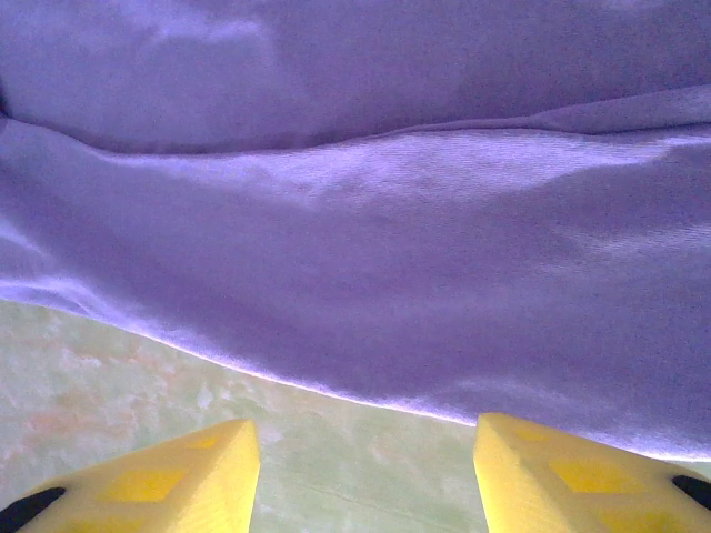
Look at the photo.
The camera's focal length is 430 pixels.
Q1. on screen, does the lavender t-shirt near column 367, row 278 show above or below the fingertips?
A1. above

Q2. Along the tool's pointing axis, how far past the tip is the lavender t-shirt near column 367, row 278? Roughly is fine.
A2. 7 cm

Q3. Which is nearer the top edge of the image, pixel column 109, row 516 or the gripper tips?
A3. the gripper tips

